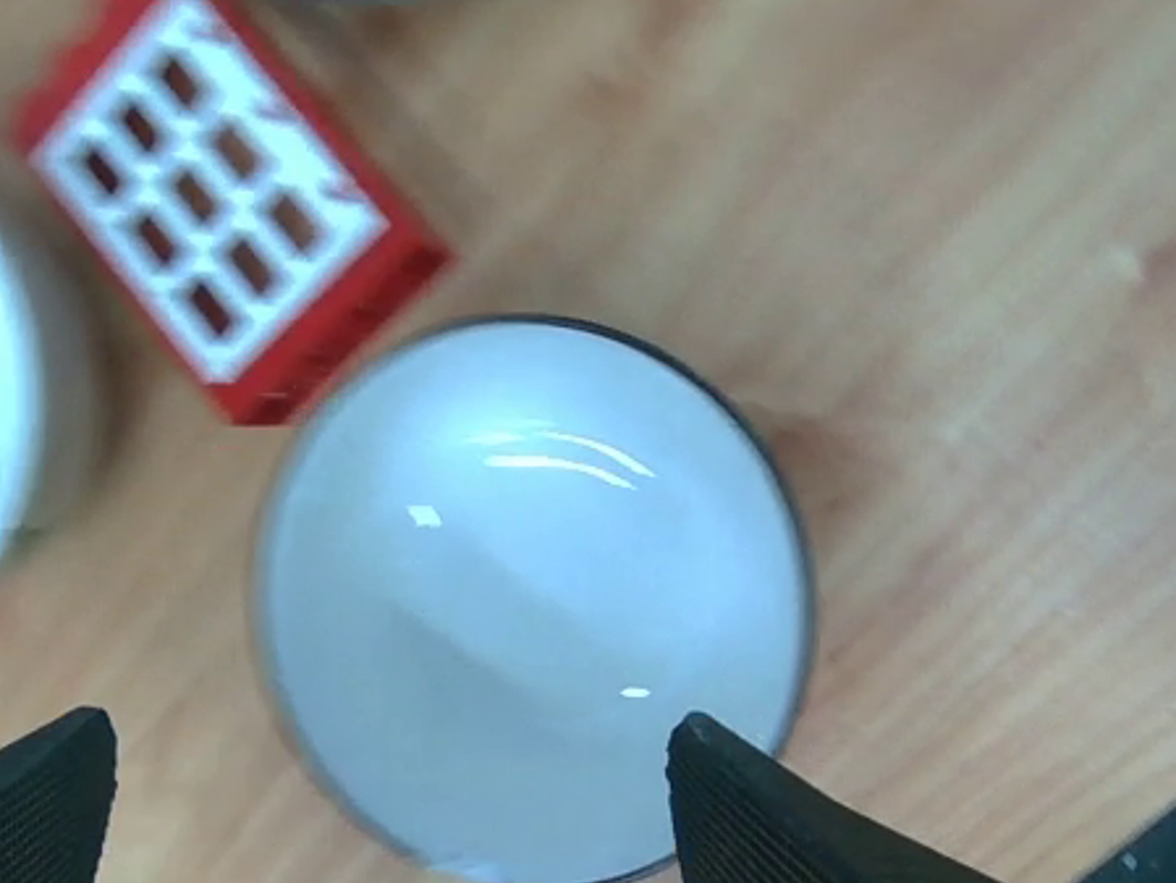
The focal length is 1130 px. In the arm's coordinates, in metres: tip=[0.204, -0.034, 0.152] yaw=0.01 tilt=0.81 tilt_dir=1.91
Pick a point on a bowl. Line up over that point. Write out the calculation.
Bowl: at (530, 585)
Going straight down, the gripper lands at: (579, 616)
Gap right in the image ≈ -0.012 m
Gap up in the image ≈ 0.006 m
Image right, in the arm's axes = (cos(yaw), sin(yaw)) = (cos(0.01), sin(0.01)) = (1.000, 0.010)
Image up, in the arm's axes = (-sin(yaw), cos(yaw)) = (-0.010, 1.000)
Move = gap right × image right + gap up × image up = -0.012 × (1.000, 0.010) + 0.006 × (-0.010, 1.000) = (-0.012, 0.006) m
New position = tip + move = (0.204, -0.034) + (-0.012, 0.006) = (0.192, -0.028) m
Length of the move = √((-0.012)² + 0.006²) = 0.013 m
Lined up before the move (within 0.02 m)? 0.013 < 0.02, so yes
